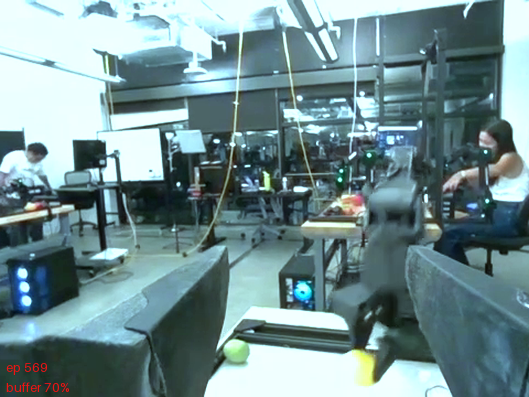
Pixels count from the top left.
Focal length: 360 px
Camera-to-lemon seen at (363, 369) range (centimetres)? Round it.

~56 cm

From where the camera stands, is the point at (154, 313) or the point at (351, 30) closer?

the point at (154, 313)

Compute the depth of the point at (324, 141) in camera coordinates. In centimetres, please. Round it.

~485 cm

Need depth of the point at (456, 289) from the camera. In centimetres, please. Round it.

~8 cm

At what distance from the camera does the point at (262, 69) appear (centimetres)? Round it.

~495 cm

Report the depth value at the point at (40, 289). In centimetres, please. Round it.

~298 cm

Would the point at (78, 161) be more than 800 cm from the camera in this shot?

no

